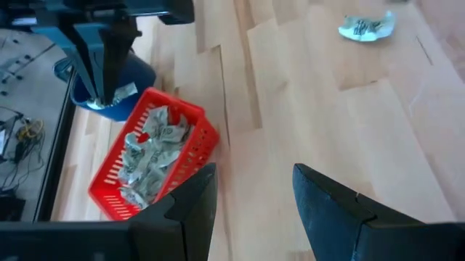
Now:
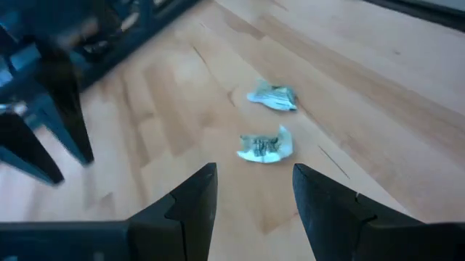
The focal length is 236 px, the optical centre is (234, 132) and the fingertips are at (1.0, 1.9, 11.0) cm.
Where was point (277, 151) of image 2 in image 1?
[376, 32]
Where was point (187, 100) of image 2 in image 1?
out of view
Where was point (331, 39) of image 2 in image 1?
out of view
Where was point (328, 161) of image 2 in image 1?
[419, 49]
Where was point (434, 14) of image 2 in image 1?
out of view
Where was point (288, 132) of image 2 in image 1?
[392, 17]
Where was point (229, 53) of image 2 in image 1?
out of view
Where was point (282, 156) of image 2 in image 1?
[379, 37]
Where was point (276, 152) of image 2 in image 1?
[374, 33]
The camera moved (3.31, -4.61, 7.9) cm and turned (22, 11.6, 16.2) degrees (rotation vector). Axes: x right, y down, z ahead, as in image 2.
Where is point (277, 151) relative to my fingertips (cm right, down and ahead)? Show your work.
In image 1: (376, 32)
Lens distortion: small
With the camera's turn undone = (376, 32) rotated by (-22, -11.6, -16.2) degrees = (292, 108)
Parallax in y = 108 − 151 = -43 px
Pixels from centre = 108 − 132 = -24 px
Depth = (focal length × move down − pixels from centre × move ahead) ÷ parallax = (236 × (-4.61) − (-24) × 7.9) ÷ (-43) = (-1087.96 − (-189.6)) ÷ (-43) = -898.36 ÷ (-43) = 20.9 cm
Right of the camera = (x − centre x) × depth ÷ focal length = (277 − 234) × 20.9 ÷ 236 = 3.8 cm
Down from the camera = (y − centre y) × depth ÷ focal length = (151 − 132) × 20.9 ÷ 236 = 1.7 cm
Offset = (right, down, depth) − fingertips = (3.8, 1.7, 20.9) − (1.0, 1.9, 11.0) = (2.8, -0.2, 9.9) cm
If I closed now, would that point be between the fingertips? no
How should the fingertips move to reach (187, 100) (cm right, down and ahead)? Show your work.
In image 1: out of view, so can't triangulate
Depth ≈ 30.3 cm
Right of the camera = (x − centre x) × depth ÷ focal length = (187 − 234) × 30.3 ÷ 236 = -6.0 cm
Down from the camera = (y − centre y) × depth ÷ focal length = (100 − 132) × 30.3 ÷ 236 = -4.1 cm
Offset = (right, down, depth) − fingertips = (-6.0, -4.1, 30.3) − (1.0, 1.9, 11.0) = (-7.0, -6.0, 19.3) cm
If I closed now, would that point be between the fingertips? no
